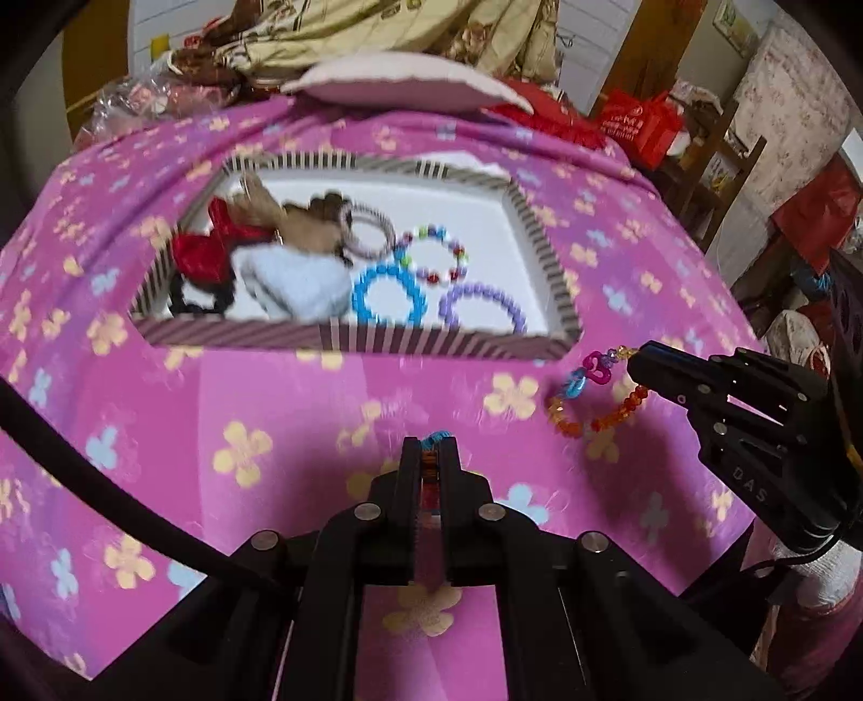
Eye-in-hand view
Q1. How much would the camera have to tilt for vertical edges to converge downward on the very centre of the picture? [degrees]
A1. 34 degrees

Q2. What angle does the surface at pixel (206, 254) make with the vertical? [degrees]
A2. 83 degrees

